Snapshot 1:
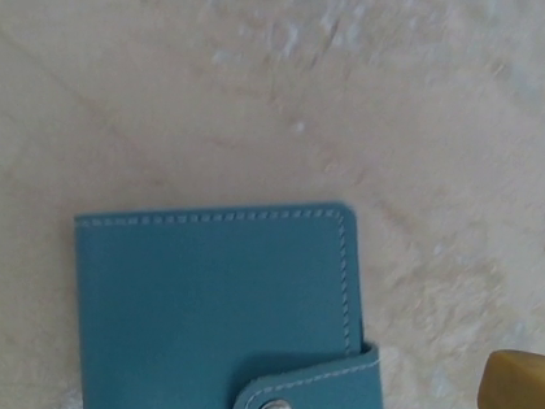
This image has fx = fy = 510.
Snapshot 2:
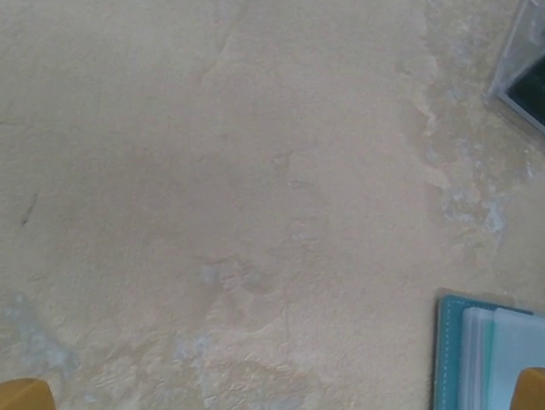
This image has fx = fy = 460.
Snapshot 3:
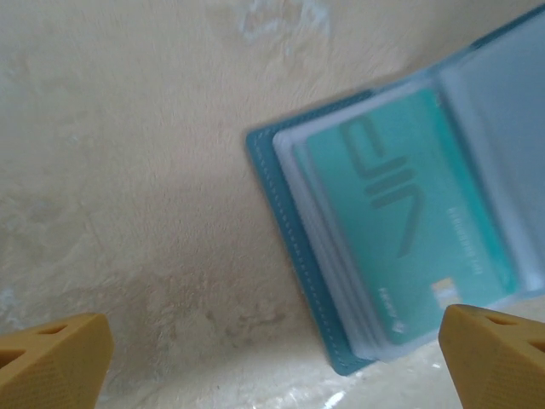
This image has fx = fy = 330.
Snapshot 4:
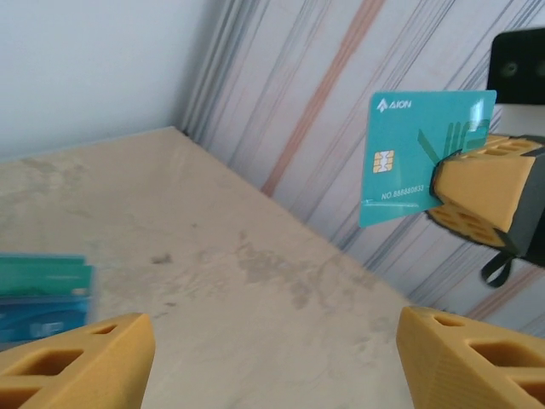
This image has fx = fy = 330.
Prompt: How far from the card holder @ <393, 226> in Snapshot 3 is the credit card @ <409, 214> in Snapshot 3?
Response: Around 0.8cm.

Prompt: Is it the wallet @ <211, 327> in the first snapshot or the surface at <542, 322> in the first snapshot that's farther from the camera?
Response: The surface at <542, 322> in the first snapshot.

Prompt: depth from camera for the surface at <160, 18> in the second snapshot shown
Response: Around 21.0cm.

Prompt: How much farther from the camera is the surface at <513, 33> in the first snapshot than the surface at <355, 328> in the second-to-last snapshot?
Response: 4.8cm.

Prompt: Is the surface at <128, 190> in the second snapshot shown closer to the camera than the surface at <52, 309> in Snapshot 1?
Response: No.

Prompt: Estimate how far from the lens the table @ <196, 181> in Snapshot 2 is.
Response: Around 19.8cm.

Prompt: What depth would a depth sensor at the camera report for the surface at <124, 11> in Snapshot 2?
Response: Around 20.5cm.

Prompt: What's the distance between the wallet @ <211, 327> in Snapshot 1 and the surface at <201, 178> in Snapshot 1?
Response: Around 4.2cm.

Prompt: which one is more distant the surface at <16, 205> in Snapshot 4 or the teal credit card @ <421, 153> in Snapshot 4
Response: The surface at <16, 205> in Snapshot 4.

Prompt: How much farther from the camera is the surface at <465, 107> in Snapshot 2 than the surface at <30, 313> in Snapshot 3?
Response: 13.7cm.

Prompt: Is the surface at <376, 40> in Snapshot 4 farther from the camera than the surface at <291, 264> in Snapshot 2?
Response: Yes.

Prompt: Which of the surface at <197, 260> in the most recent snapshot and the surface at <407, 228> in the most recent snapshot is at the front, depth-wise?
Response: The surface at <197, 260> in the most recent snapshot.

